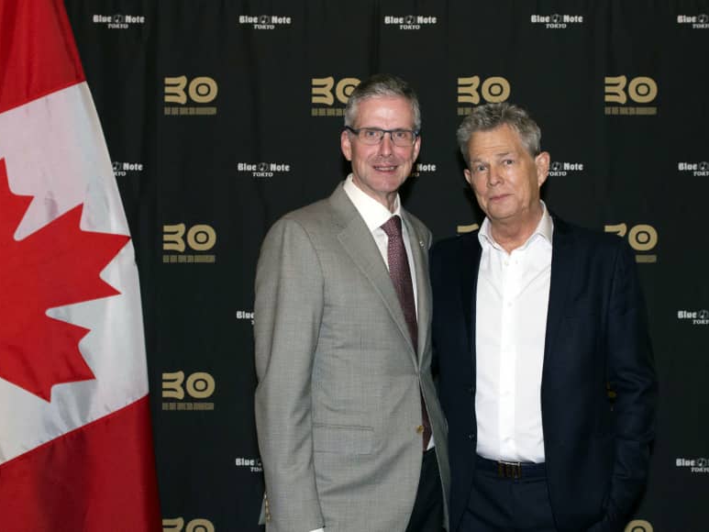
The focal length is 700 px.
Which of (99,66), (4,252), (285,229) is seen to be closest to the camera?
(285,229)

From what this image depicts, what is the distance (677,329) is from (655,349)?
0.49 feet

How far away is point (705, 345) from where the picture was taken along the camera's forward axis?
360 cm

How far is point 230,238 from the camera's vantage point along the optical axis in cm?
365

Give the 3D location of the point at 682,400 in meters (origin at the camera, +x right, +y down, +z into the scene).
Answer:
(1.68, 0.69, 3.61)

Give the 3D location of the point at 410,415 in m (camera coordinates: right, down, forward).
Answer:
(0.17, 0.44, 2.08)

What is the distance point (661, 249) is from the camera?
3.63 m

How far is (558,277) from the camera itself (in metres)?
2.21

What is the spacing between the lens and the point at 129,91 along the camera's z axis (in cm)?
364

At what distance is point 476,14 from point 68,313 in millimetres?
2462

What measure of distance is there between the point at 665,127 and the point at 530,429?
85.1 inches

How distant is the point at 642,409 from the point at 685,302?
167cm

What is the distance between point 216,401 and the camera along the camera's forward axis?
3.64 meters

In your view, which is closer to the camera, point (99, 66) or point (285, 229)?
point (285, 229)

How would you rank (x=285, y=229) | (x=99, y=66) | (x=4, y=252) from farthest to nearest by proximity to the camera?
(x=99, y=66) > (x=4, y=252) > (x=285, y=229)

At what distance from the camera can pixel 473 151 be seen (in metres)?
2.31

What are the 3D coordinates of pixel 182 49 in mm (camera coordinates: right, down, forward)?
(-890, -1125, 3641)

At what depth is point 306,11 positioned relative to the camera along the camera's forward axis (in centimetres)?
362

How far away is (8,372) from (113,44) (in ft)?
6.17

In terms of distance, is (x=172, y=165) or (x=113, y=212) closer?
(x=113, y=212)

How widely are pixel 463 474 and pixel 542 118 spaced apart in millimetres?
2075

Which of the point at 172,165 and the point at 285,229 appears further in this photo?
the point at 172,165

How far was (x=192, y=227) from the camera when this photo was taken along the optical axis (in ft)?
12.0
